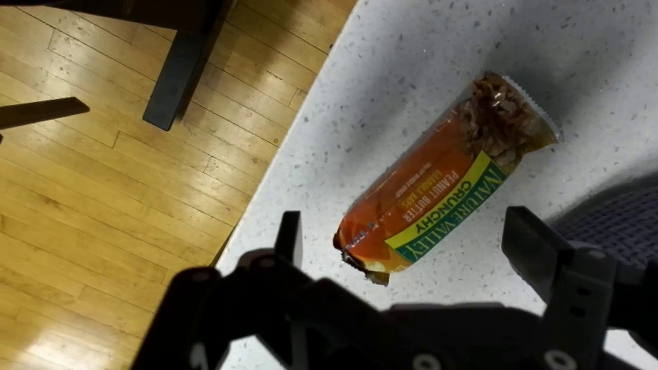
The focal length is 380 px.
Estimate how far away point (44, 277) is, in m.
1.171
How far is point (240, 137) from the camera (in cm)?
105.5
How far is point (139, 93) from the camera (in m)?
1.009
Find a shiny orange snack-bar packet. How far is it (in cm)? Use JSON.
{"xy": [464, 155], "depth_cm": 17.0}
